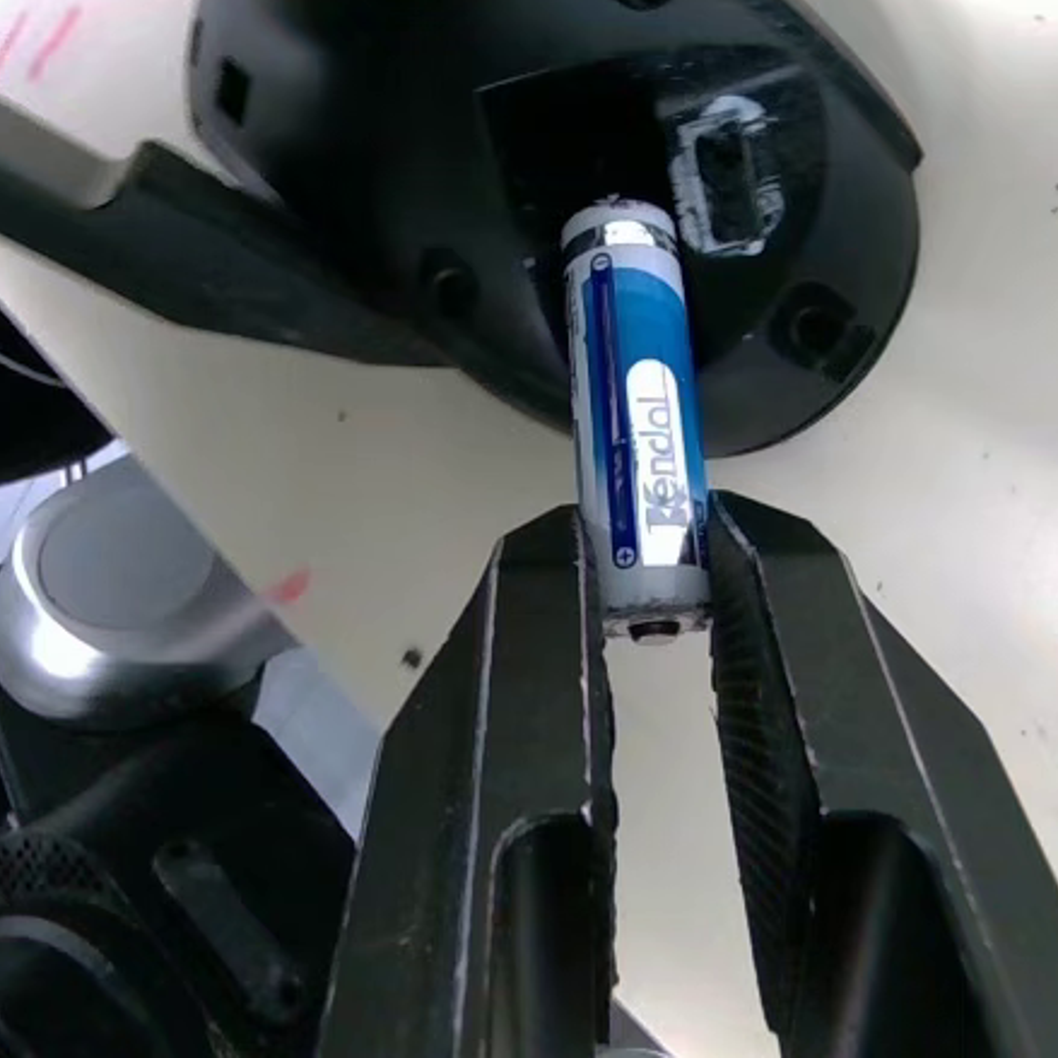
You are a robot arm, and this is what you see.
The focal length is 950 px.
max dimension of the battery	4.9 cm.
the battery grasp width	1.3 cm.
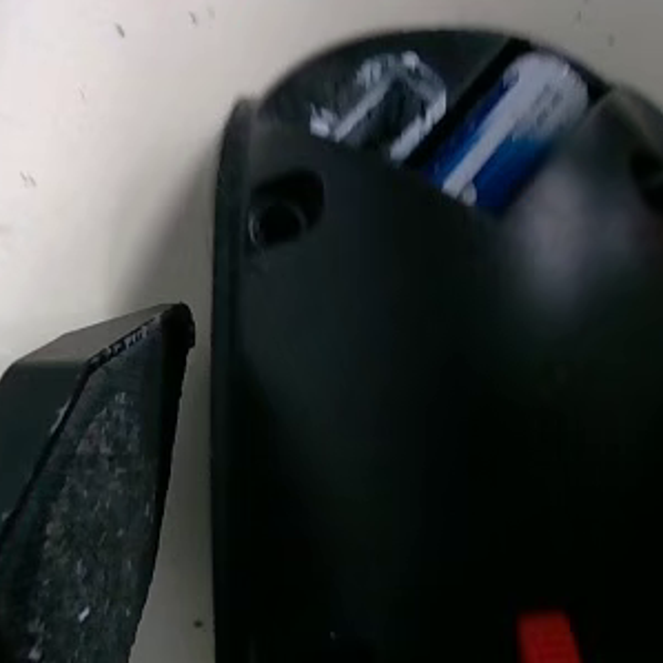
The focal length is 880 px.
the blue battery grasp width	1.1 cm.
